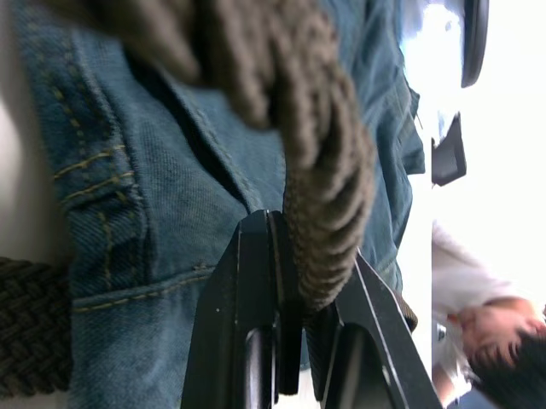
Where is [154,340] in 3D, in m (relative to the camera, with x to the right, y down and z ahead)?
(-0.032, 0.038, 0.094)

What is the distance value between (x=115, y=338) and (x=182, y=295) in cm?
2.2

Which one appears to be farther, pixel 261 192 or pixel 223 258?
pixel 261 192

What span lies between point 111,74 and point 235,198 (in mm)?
58

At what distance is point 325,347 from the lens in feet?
0.199

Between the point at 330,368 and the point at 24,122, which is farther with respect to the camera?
the point at 24,122

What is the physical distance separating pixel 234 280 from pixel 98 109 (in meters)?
0.061

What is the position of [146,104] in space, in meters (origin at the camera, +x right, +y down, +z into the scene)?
(-0.038, -0.030, 0.102)

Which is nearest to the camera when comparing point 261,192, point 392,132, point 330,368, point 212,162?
point 330,368

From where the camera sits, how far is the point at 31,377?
3.18 inches

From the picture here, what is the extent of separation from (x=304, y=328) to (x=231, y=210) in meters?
0.067

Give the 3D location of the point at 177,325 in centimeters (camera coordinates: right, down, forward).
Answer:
(-2.9, 3.7, 10.2)

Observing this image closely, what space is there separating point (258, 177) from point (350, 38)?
0.178 metres

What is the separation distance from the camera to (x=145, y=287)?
0.094m

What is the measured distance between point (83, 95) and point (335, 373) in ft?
0.290

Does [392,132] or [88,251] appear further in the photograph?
[392,132]

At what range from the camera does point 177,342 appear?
0.337ft

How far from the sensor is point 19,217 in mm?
81

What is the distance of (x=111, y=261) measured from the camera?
0.089m

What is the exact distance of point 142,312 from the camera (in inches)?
3.63

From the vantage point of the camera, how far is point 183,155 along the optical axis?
110 millimetres

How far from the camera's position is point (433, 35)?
490mm

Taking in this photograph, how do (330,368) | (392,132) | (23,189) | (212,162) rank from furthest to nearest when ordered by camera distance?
(392,132), (212,162), (23,189), (330,368)
